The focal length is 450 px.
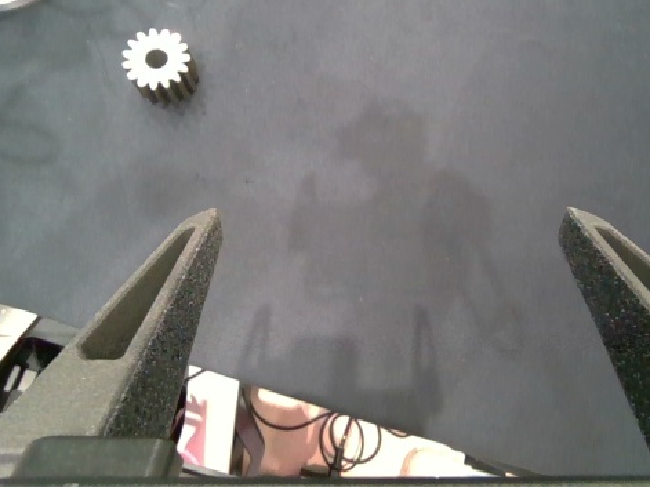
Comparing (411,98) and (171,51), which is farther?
(411,98)

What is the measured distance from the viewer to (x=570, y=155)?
31.3 centimetres

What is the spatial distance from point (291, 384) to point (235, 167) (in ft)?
0.482

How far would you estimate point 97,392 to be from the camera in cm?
7.2

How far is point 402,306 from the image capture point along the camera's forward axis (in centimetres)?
29.4

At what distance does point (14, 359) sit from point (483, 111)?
91.4 centimetres

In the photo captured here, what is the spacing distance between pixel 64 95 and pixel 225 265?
16.1 cm

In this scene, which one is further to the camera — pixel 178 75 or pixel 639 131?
pixel 639 131

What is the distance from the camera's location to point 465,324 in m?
0.293

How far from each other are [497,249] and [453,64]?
0.456 ft

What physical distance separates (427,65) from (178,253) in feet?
0.899

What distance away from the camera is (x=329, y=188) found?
305 millimetres

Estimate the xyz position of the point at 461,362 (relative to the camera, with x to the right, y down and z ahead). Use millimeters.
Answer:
(90, 78, 289)

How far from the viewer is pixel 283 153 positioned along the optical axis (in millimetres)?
308

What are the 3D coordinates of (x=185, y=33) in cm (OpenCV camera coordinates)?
(-9.8, -14.8, 32.0)

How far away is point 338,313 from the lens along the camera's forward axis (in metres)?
0.292

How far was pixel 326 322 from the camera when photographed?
0.291 meters

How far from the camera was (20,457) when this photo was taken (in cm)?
6.4

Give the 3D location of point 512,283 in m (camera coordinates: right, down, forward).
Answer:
(0.128, 0.027, 0.298)

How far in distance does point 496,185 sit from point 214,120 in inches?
7.88
